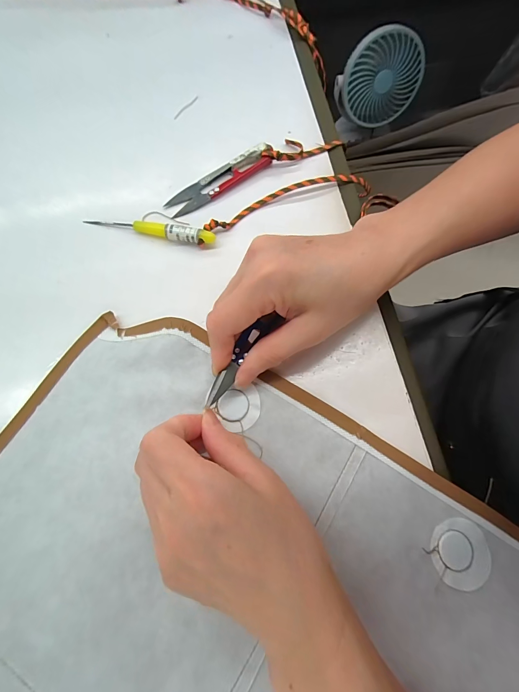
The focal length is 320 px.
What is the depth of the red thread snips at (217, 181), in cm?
26.3
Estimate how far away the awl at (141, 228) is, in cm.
25.1
